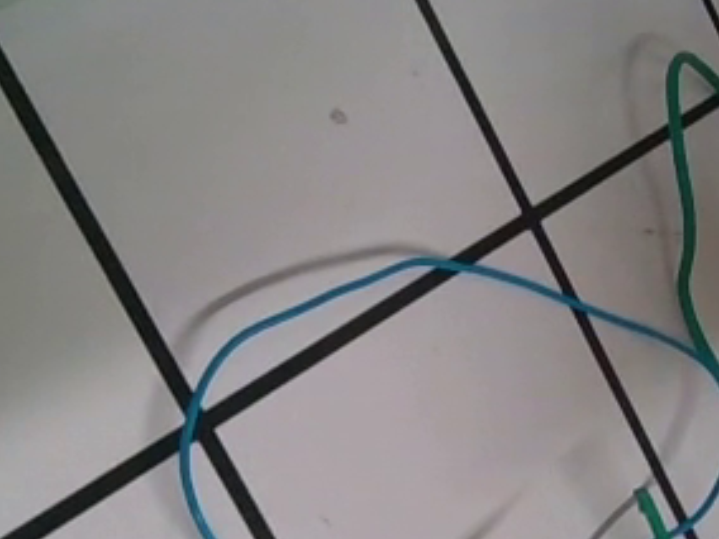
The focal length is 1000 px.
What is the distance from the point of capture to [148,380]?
0.609 feet

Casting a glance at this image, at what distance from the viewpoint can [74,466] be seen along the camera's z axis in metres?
0.175

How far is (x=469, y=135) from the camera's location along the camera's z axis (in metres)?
0.239

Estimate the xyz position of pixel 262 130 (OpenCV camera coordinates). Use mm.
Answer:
(-20, -29, 210)

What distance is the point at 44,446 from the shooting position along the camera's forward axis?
17.3 cm

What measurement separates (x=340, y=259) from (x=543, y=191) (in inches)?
2.45

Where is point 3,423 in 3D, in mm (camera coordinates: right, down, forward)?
(-62, 27, 171)

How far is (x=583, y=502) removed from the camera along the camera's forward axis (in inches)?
9.21

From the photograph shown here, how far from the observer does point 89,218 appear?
0.613 ft

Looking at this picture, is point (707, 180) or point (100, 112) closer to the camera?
point (100, 112)

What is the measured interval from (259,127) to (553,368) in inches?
3.52

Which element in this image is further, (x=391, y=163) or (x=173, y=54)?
(x=391, y=163)

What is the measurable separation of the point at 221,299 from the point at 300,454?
0.034 meters

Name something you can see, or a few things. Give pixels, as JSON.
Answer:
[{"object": "dark green cable", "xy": [684, 274]}, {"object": "blue cable", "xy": [401, 266]}]

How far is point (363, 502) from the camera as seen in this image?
204 mm

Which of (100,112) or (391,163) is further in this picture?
(391,163)

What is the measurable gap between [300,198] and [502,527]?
0.085 m

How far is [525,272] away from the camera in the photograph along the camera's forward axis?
9.42 inches
